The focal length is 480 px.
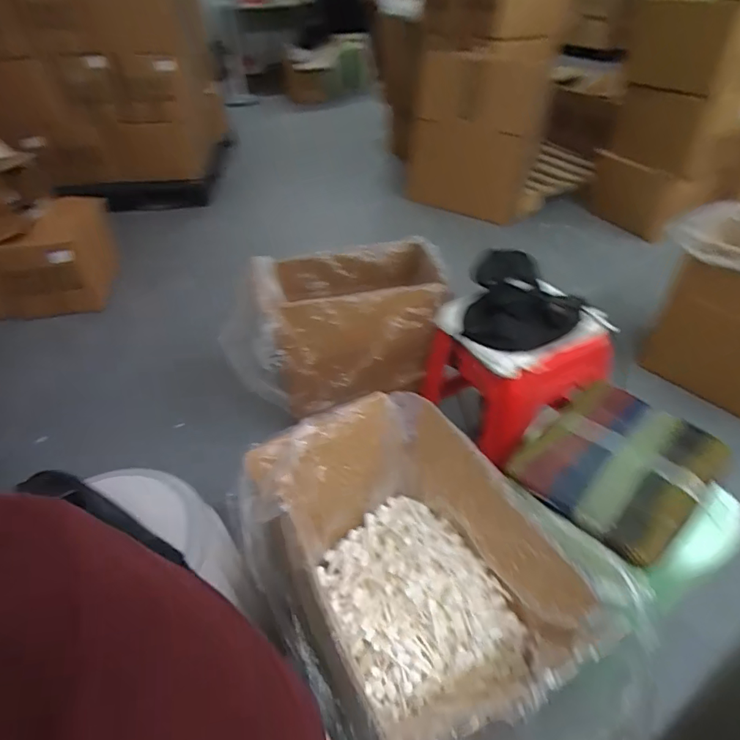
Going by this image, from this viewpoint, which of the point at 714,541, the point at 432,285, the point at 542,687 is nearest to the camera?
the point at 542,687

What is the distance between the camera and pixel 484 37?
2.304 m

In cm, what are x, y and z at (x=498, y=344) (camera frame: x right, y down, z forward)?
(26.6, -5.4, 100.3)

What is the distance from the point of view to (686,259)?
61.03 inches

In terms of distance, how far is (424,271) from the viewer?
1.402 m

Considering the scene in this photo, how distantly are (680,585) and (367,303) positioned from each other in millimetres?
824

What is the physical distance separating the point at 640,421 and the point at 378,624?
23.27 inches

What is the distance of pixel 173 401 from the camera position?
2049mm

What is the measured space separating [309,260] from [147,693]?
49.56 inches

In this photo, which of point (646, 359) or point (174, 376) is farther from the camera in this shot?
point (174, 376)

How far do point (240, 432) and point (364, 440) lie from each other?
121.7 centimetres

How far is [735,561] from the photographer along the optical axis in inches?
42.02

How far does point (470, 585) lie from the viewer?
84.8 centimetres

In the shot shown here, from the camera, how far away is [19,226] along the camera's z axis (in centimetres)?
181.3

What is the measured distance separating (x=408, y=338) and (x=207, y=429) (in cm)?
118.0

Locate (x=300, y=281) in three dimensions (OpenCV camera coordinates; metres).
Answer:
(-0.201, -0.256, 1.397)

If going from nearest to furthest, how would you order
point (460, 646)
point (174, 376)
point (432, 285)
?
point (460, 646), point (432, 285), point (174, 376)

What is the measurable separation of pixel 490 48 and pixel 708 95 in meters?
0.992

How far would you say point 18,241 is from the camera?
1.823 metres

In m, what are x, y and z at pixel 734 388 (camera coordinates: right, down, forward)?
(1.191, 0.061, 1.578)

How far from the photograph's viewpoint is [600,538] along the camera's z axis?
2.245ft

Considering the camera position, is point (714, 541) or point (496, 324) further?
point (496, 324)

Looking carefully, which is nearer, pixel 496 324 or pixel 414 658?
pixel 414 658
